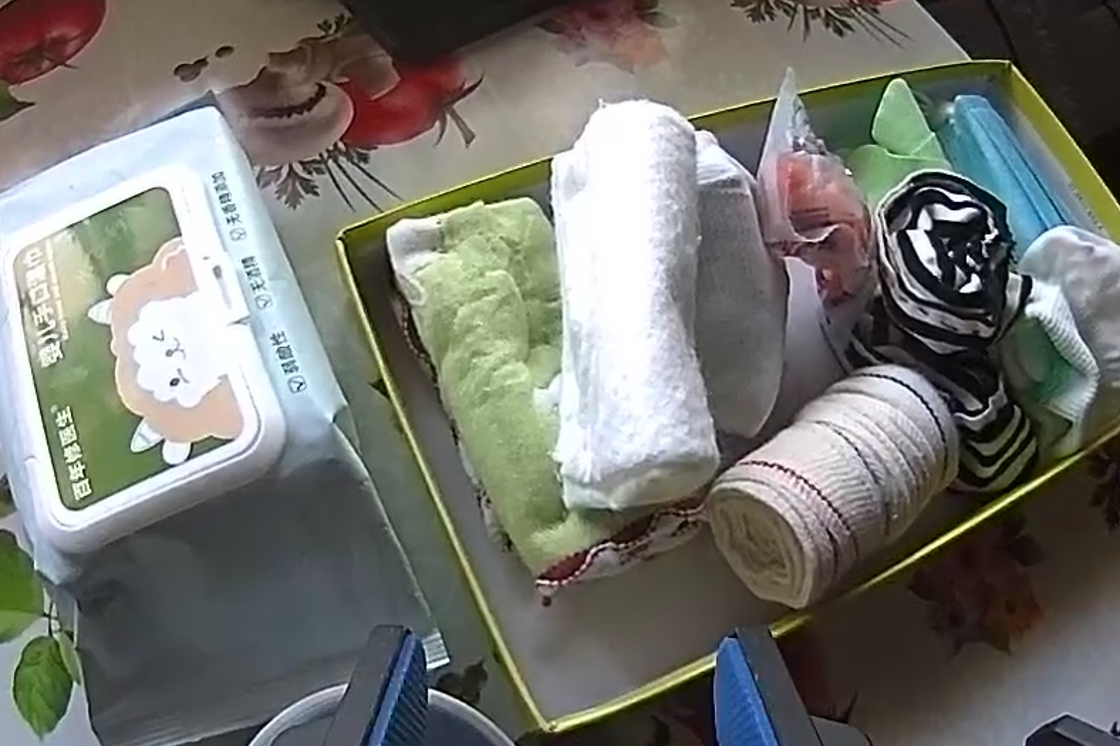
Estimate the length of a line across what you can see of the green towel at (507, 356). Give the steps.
Actual size ≈ 10.1 cm
Edge pixels: (458, 209), (573, 554)
Apparent size = √((573 - 458)² + (554 - 209)²) = 364 px
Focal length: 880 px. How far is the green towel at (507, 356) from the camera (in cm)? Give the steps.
Distance = focal length · actual size / apparent size = 880 · 10.1 / 364 = 24.4 cm
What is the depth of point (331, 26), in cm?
32.3
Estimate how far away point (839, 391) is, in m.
0.245
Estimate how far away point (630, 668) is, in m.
0.241
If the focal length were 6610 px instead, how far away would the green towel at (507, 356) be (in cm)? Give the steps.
Distance = focal length · actual size / apparent size = 6610 · 10.1 / 364 = 183.4 cm
